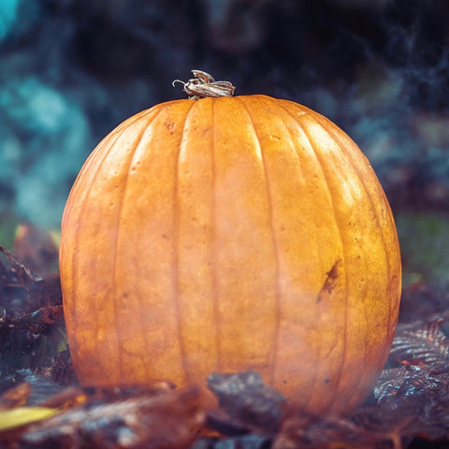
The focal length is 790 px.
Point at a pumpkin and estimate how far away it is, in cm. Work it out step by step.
Location: (231, 251)
Edges: (65, 209), (397, 293)
Span in the image = √((397 − 65)² + (293 − 209)²) = 342 px
True span ≈ 25.3 cm
Depth = focal length × true span ÷ span in the image = 790 × 25.3 ÷ 342 = 58.4 cm
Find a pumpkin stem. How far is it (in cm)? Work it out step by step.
Location: (205, 86)
Edges: (172, 82), (235, 89)
Span in the image = √((235 − 172)² + (89 − 82)²) = 63 px
True span ≈ 5.3 cm
Depth = focal length × true span ÷ span in the image = 790 × 5.3 ÷ 63 = 66.5 cm
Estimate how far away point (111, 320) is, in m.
0.584
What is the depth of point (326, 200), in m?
0.589
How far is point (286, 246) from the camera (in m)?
0.570
